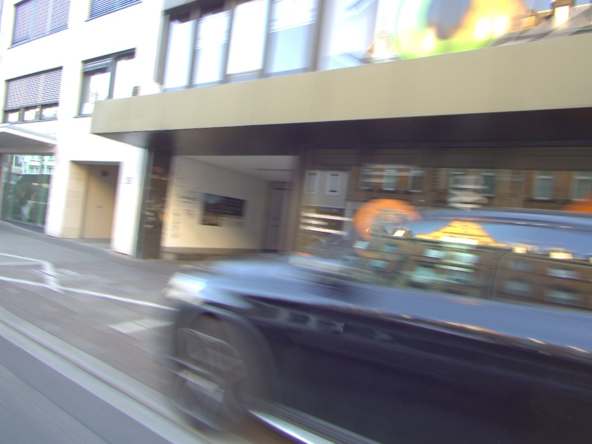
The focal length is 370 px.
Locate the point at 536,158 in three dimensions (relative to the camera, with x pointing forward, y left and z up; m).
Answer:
(5.37, -3.67, 0.94)

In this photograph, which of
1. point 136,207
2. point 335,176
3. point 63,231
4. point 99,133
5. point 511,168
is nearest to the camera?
point 511,168

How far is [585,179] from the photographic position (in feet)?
19.4

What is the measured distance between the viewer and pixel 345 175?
877cm

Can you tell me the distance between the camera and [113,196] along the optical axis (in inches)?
575

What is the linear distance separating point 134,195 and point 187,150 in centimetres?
195

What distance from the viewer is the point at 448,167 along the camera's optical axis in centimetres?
653

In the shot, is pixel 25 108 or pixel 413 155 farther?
pixel 25 108

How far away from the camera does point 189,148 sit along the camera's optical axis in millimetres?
11363

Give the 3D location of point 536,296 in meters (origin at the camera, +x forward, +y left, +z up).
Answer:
(1.61, -1.11, -0.33)

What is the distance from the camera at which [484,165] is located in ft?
19.9

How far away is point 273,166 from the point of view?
10377 millimetres

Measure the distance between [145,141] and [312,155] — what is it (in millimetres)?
4168

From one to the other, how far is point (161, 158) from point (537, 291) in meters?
10.5

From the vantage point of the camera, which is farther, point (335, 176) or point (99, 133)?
point (99, 133)

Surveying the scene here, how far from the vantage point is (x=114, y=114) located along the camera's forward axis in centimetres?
873

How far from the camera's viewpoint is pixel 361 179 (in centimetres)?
673

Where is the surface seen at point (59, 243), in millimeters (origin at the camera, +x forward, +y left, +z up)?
(12075, 7483, -673)

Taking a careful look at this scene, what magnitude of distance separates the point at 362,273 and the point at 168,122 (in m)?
6.26

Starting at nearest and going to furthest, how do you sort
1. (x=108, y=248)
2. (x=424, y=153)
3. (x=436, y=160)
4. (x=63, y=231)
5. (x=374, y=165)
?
(x=424, y=153) < (x=436, y=160) < (x=374, y=165) < (x=108, y=248) < (x=63, y=231)

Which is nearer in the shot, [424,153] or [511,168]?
[511,168]

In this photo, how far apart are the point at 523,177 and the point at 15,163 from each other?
61.1 ft

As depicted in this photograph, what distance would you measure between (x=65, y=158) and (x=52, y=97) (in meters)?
2.86
